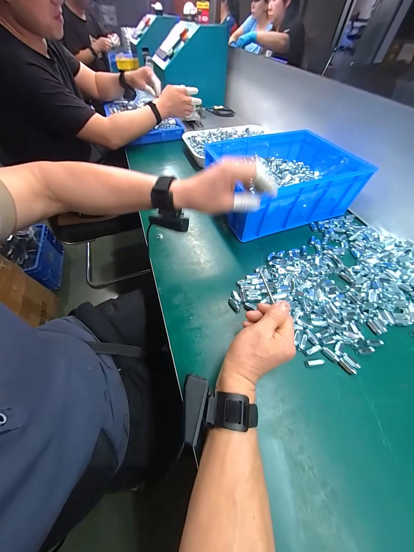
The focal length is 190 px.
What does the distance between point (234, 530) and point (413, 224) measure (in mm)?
636

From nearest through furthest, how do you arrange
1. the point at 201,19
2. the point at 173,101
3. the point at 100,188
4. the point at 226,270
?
the point at 100,188 < the point at 226,270 < the point at 173,101 < the point at 201,19

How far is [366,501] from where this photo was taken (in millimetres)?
227

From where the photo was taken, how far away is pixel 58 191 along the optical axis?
0.296 metres

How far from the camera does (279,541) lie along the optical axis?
0.211 meters

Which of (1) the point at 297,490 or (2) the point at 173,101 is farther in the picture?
(2) the point at 173,101

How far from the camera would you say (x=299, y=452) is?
251mm

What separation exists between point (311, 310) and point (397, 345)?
0.490 ft

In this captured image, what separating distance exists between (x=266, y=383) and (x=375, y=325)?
0.231 m

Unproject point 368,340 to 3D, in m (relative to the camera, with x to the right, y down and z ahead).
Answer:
(0.279, 0.111, 0.329)

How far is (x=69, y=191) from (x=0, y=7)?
2.340 feet

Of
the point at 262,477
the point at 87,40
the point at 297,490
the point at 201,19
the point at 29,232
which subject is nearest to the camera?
the point at 262,477

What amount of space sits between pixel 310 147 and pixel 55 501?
0.847 meters

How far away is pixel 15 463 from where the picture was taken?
0.573 feet

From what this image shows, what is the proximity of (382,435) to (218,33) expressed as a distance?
1343 millimetres

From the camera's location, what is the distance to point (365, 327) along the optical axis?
34.3 cm

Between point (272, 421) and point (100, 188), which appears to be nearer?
point (272, 421)

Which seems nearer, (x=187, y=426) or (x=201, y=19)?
(x=187, y=426)

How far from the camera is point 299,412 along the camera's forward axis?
0.908 feet

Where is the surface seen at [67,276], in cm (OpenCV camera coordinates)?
(-91.7, 0.5, 125.1)

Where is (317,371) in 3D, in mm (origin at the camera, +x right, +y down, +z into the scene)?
(178, 153, 307)

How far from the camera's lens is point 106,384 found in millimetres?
383

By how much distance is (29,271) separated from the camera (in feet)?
3.425
